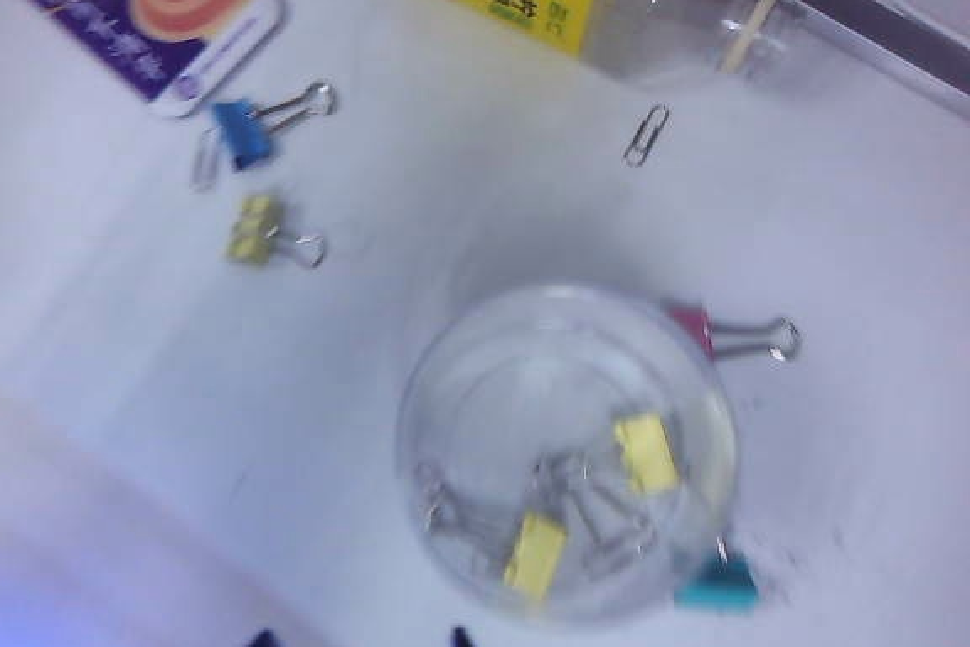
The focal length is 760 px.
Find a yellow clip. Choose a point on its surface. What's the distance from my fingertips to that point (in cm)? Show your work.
Where the fingertips would meet: pixel (369, 639), depth: about 9.6 cm
Yellow clip: pixel (541, 538), depth: about 27.4 cm
Ahead = object depth - fingertip depth = 27.4 - 9.6 = 17.8 cm
Right of the fingertips: about 4.5 cm
Down from the fingertips: about 3.3 cm
Total distance = sqrt(ahead^2 + right^2 + down^2) = sqrt(17.8^2 + 4.5^2 + 3.3^2) = 18.7 cm
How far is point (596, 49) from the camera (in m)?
0.303
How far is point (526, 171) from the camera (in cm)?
30.5
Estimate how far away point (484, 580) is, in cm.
27.5
